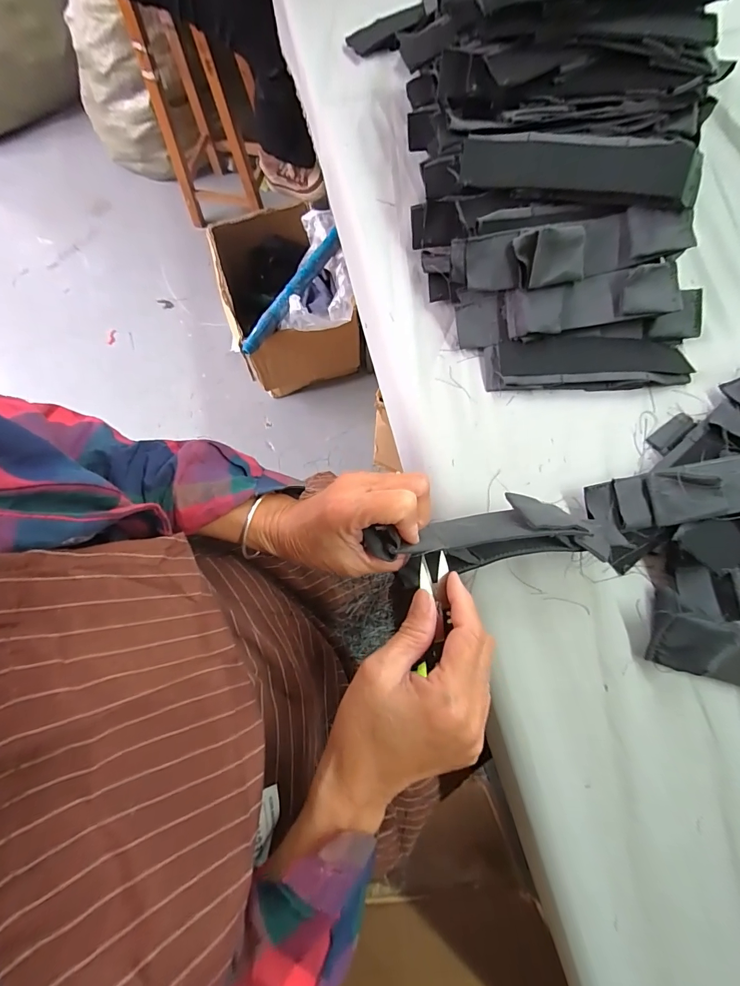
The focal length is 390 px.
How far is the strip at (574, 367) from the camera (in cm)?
38.6
